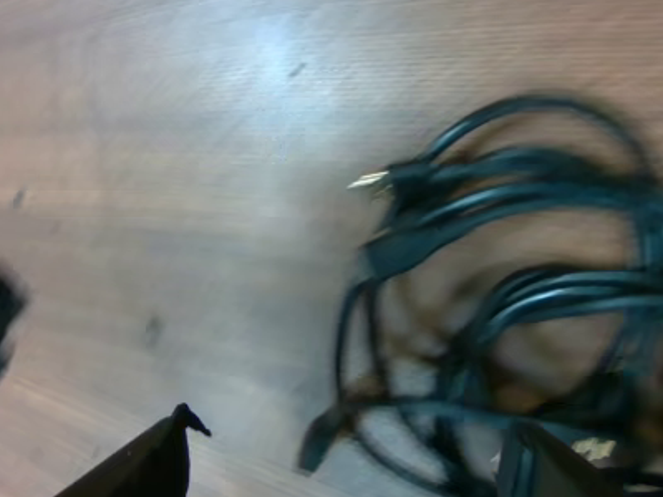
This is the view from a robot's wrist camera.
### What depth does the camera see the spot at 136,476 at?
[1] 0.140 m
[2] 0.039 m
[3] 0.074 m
3

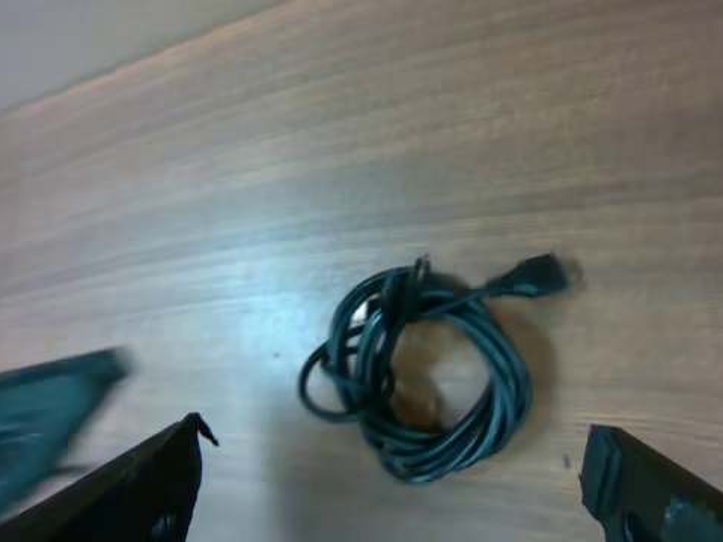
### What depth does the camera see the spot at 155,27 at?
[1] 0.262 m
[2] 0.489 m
2

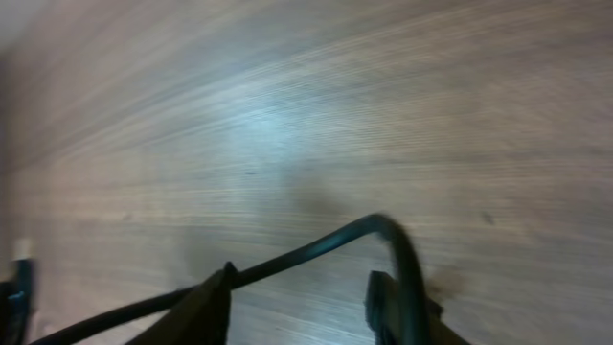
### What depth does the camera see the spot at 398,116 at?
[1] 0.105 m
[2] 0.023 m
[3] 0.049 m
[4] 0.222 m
4

